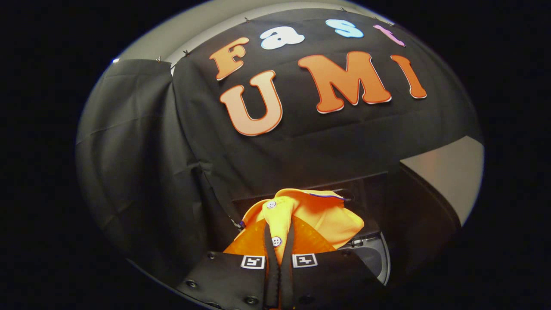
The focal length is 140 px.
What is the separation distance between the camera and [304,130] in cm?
62.7

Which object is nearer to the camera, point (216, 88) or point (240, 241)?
point (240, 241)

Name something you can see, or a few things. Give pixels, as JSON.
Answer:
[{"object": "grey washing machine", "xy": [374, 256]}]

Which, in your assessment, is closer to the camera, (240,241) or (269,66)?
(240,241)

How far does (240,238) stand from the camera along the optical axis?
0.096m

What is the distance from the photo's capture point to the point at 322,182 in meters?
0.707

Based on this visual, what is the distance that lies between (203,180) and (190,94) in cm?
64.1

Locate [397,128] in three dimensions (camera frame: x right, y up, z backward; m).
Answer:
(0.568, 0.175, -0.487)

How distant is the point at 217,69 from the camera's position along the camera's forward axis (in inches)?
24.09

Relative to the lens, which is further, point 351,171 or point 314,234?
point 351,171

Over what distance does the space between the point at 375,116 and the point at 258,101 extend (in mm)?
558

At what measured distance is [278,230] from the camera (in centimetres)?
11.1

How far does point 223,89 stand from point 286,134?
464mm

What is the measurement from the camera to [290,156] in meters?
0.700

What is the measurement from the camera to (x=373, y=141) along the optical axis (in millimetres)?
551

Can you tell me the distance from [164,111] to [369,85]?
1123 millimetres

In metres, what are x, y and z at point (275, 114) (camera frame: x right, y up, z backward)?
(-0.019, 0.250, -0.631)

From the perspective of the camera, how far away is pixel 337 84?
492 mm
